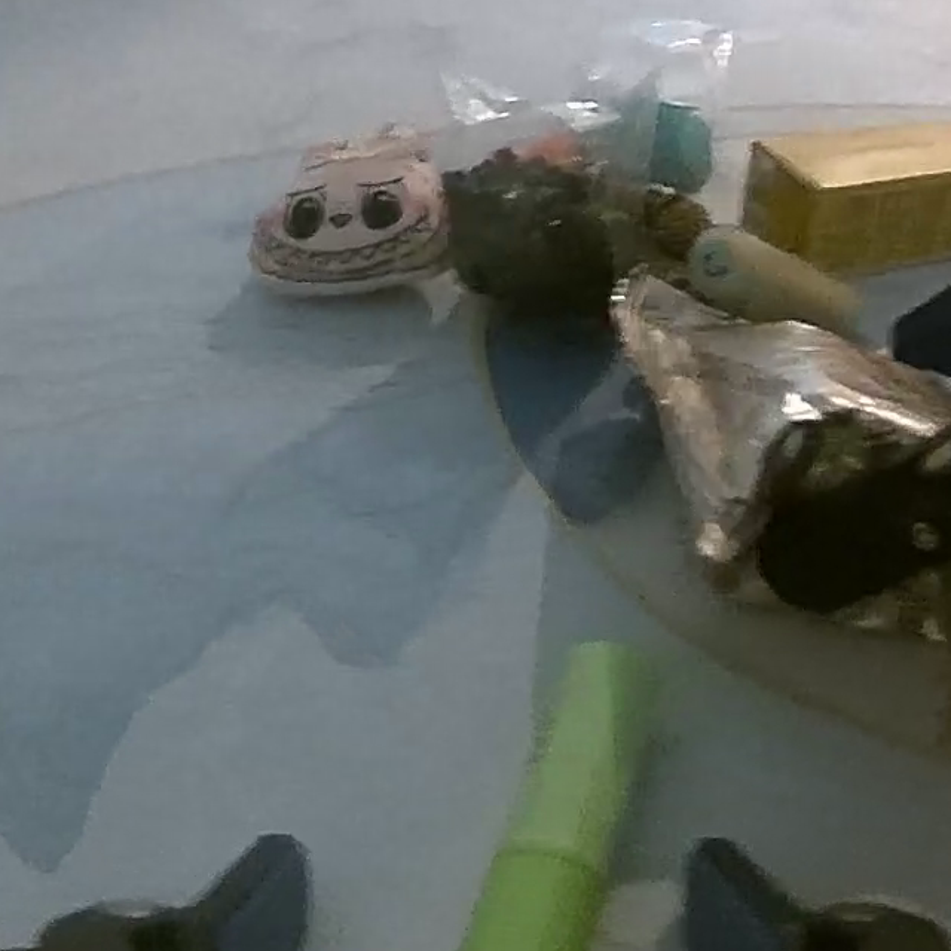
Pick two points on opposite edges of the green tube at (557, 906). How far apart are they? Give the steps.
Physical size: about 1.6 cm
Endpoints: (483, 884), (598, 919)
Apparent size = sqrt((598 - 483)^2 + (919 - 884)^2) = 120 px
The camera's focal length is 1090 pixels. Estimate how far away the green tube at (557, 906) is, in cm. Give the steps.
Distance from the camera = focal length * physical size / apparent size = 1090 * 1.6 / 120 = 14.5 cm
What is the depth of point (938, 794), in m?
0.172
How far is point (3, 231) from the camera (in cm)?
24.3
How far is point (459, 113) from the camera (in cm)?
32.2
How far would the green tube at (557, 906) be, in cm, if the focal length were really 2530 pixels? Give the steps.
Distance from the camera = focal length * physical size / apparent size = 2530 * 1.6 / 120 = 33.7 cm
